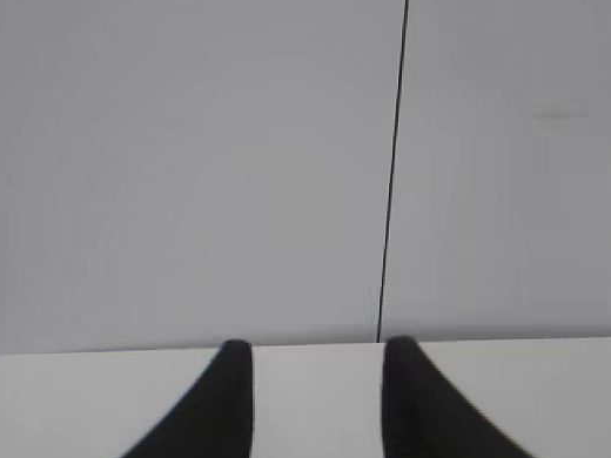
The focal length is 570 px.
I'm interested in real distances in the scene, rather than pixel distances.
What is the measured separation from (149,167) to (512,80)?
300 mm

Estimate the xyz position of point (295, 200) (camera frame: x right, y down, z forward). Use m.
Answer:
(-0.009, -0.025, 0.493)

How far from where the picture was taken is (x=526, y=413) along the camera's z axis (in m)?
0.478

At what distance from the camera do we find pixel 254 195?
490mm

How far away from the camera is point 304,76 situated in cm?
44.4

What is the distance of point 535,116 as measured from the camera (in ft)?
1.546

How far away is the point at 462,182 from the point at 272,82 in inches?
7.24

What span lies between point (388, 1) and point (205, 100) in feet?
0.515

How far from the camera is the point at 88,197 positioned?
1.584 feet

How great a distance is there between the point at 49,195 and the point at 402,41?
1.017 ft

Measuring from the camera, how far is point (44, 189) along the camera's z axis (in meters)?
0.477

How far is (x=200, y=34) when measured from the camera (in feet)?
1.395

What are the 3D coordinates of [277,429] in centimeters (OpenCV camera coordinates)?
(-2.1, 15.6, 45.5)

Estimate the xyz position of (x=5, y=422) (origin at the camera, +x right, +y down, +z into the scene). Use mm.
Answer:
(-240, 154, 471)

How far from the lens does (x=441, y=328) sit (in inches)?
22.30

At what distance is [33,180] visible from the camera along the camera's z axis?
473 millimetres

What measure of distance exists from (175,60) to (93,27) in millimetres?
61

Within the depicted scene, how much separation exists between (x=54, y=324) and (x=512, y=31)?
1.528 feet
